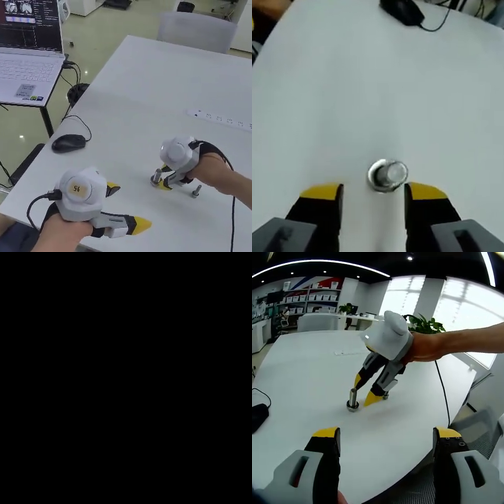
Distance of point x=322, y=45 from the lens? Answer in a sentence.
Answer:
Seen from the camera, point x=322, y=45 lies at a depth of 23.9 cm.
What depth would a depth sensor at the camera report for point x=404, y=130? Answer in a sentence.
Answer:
The camera is separated from point x=404, y=130 by 20.2 cm.
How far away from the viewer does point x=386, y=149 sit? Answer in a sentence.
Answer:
Measured from the camera, point x=386, y=149 is 19.2 cm away.
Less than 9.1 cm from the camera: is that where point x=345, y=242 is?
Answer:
No.
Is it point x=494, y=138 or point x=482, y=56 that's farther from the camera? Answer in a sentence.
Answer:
Depth comparison of point x=494, y=138 and point x=482, y=56: the farther is point x=482, y=56.
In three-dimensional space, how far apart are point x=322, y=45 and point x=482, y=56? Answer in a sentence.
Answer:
The Euclidean distance from point x=322, y=45 to point x=482, y=56 measures 31.5 cm.
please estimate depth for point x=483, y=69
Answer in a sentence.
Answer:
Point x=483, y=69 appears at a camera distance of 25.8 cm.
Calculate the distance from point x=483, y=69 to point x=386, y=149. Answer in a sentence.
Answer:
From point x=483, y=69 to point x=386, y=149 it is 24.3 cm.
